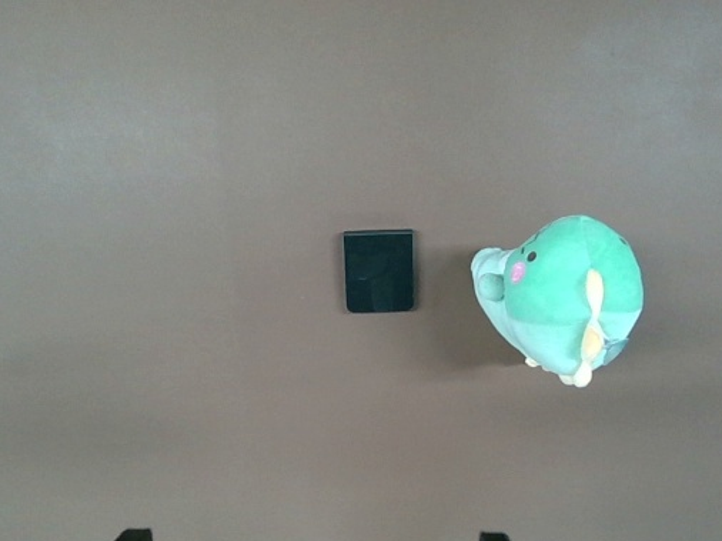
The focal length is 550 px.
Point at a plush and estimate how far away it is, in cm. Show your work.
Position in the image: (561, 296)
Opposite edges: (524, 244), (620, 350)
Size in pixels = √((620 - 524)² + (350 - 244)²) = 143 px
Physical size ≈ 10.8 cm
Distance = focal length · physical size / size in pixels = 550 · 10.8 / 143 = 41.5 cm
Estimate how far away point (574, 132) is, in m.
0.540
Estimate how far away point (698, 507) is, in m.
0.638
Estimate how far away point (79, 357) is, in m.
0.621
